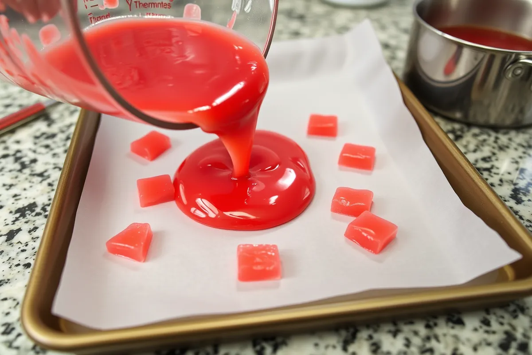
Estimate the red candy cube at <371, 232>'s real width, not how big it looks in the image. (in mm)
21 millimeters.
Not the pixel distance, the real one: how far is the white parchment paper at <302, 241> from the red candy cube at <371, 232> (mm)?
41 millimeters.
